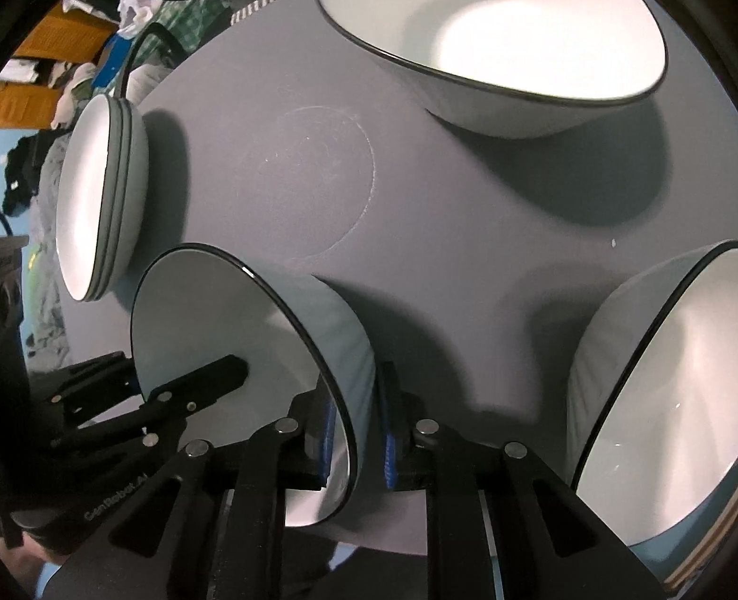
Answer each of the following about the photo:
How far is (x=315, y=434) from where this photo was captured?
7.4cm

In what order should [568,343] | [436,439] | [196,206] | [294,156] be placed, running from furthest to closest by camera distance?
1. [196,206]
2. [294,156]
3. [568,343]
4. [436,439]

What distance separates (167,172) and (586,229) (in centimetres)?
26.7

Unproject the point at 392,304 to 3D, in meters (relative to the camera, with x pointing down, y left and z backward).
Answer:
(0.002, -0.011, -0.133)

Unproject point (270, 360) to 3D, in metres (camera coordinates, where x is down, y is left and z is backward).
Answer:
(0.031, 0.051, -0.144)

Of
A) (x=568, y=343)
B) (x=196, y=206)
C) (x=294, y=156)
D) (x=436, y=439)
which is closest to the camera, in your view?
(x=436, y=439)

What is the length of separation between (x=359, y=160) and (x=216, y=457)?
131 millimetres

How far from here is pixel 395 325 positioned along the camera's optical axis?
134 millimetres

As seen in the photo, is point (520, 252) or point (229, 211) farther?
point (229, 211)

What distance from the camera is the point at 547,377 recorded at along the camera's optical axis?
115mm

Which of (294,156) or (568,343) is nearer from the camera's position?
(568,343)

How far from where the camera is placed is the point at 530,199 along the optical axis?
0.106 m

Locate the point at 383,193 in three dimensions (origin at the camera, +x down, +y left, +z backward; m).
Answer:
(-0.048, -0.007, -0.126)

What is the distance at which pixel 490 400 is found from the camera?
0.125 metres

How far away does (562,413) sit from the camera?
0.114m

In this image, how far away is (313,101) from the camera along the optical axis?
0.127 meters

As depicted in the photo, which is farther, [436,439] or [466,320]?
[466,320]

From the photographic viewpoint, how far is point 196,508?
0.044 metres

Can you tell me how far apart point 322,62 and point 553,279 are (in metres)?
0.163

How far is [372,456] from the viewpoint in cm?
14.5

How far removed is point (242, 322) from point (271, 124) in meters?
0.112

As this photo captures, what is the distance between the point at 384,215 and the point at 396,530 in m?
0.197

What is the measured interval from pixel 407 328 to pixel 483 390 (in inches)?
1.87
